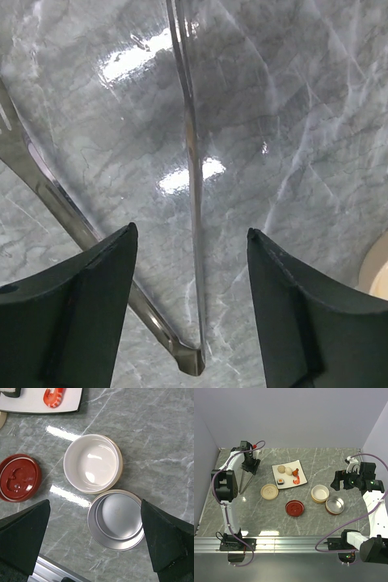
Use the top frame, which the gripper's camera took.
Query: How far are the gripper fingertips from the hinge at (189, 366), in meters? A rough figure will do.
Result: 0.16 meters
